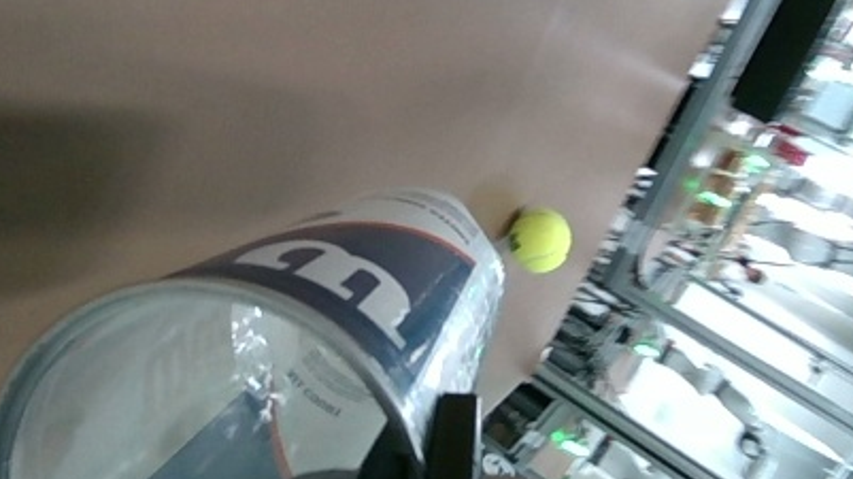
width across the ball near column 541, row 235 (centimeters) = 6.5
farthest of the ball near column 541, row 235 and the can near column 247, row 373 = ball
